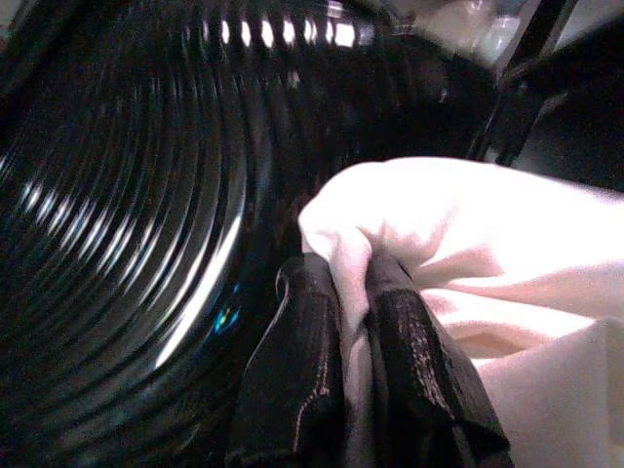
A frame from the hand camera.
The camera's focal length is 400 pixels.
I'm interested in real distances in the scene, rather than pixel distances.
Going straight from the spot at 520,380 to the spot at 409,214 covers 4 cm.
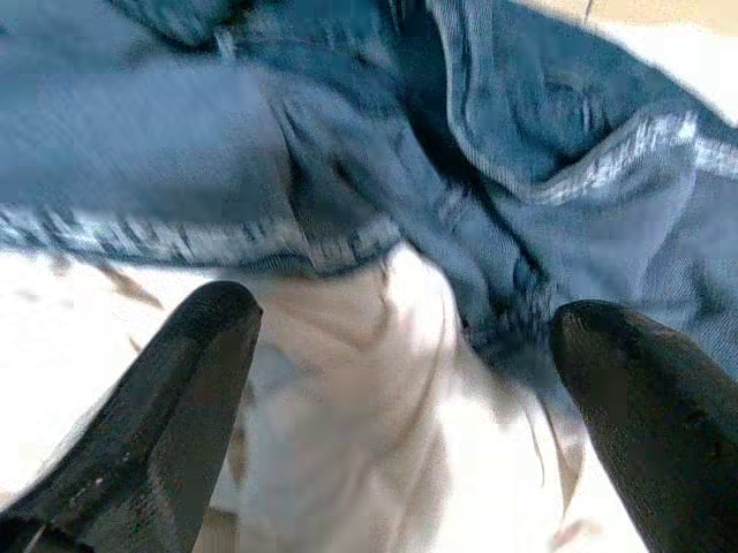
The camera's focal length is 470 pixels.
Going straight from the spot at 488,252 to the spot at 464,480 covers 7 cm.
